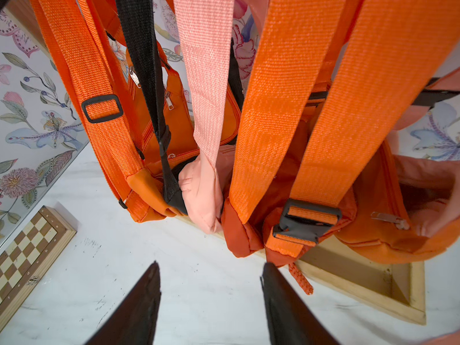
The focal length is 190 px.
<question>teleop check: sideways distance from claw to the ribbed black strap near (x=135, y=15)?</question>
<answer>left 0.053 m</answer>
<question>How do I get my jaws over to the orange strap near (x=296, y=37)? Need all three directions.</question>
<answer>right 0.040 m; up 0.098 m; forward 0.045 m</answer>
<question>need the TCP aimed at the ribbed black strap near (x=135, y=15), camera frame up or down?</question>
<answer>up</answer>
<question>How much further along its pointing direction must the tool tip go to reach the level of the ribbed black strap near (x=135, y=15)?</question>
<answer>0.099 m</answer>
